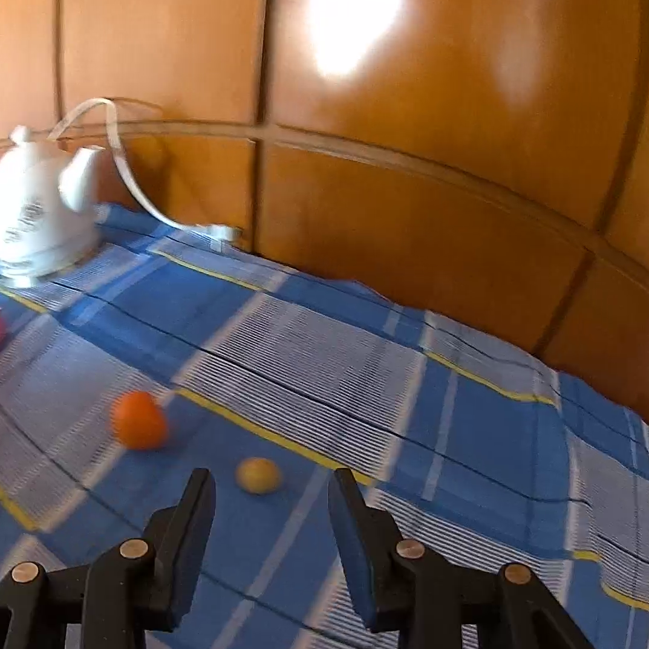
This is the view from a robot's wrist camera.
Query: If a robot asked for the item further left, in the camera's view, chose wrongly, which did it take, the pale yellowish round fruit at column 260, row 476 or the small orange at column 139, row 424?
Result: the pale yellowish round fruit
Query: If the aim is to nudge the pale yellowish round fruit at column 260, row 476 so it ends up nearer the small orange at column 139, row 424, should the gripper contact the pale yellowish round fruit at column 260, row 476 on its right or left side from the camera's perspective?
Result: right
